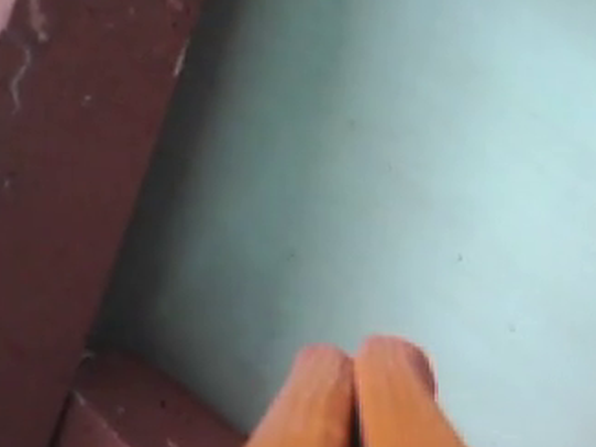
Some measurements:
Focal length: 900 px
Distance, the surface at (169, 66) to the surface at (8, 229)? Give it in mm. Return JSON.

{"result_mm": 57}

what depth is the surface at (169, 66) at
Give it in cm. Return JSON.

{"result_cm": 23.2}

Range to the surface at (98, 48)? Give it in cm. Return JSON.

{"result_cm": 21.4}

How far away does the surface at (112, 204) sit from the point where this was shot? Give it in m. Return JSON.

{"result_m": 0.231}

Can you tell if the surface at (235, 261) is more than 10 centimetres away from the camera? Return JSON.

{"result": true}

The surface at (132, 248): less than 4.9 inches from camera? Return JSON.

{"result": false}

